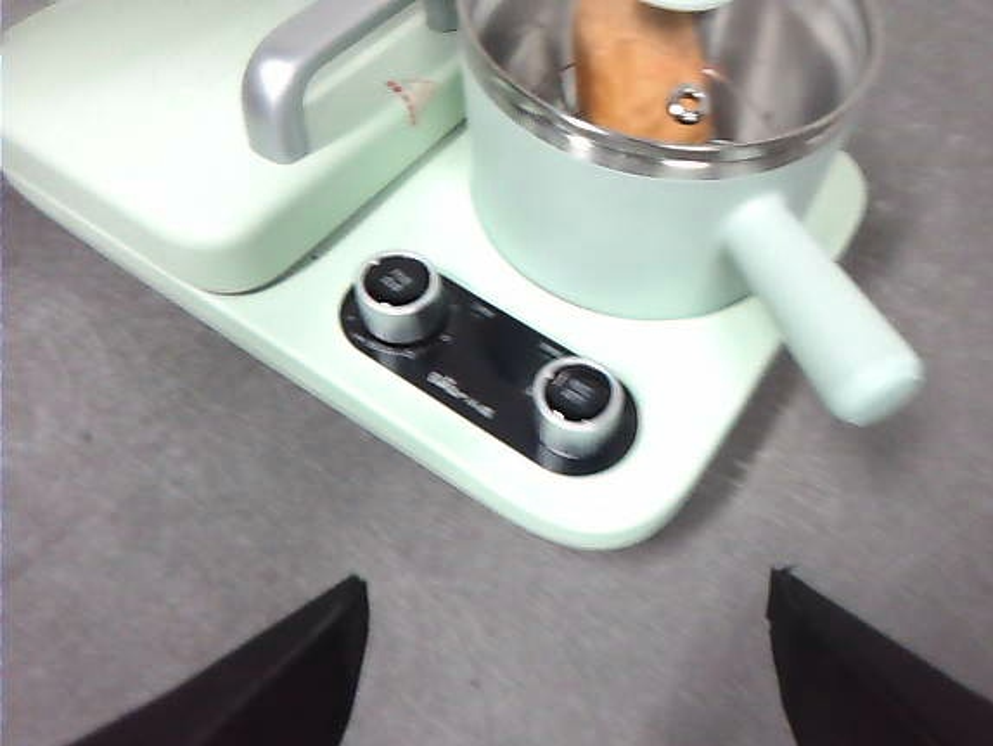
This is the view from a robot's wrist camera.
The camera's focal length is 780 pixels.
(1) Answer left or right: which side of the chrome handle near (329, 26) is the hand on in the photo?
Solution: Right
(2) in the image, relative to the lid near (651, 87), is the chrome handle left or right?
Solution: Left
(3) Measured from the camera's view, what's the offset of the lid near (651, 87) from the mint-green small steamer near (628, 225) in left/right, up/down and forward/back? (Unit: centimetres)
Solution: Right by 0.9 cm, then up by 5.4 cm, then forward by 0.9 cm
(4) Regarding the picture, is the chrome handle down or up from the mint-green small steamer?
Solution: Up
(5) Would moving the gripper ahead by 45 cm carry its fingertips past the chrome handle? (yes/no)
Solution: Yes
